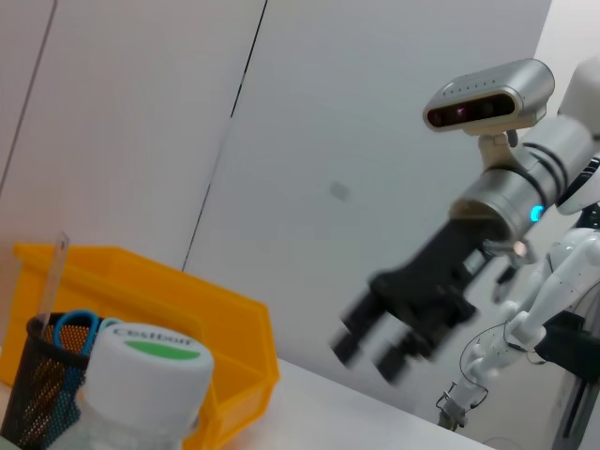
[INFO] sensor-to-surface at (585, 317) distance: 76in
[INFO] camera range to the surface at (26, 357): 14in
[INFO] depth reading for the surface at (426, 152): 32in
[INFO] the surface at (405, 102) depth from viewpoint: 33in
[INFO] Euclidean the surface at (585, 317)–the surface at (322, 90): 59in
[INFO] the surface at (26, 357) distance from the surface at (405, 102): 25in
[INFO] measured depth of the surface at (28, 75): 20in
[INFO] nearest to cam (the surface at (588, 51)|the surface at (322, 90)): the surface at (322, 90)
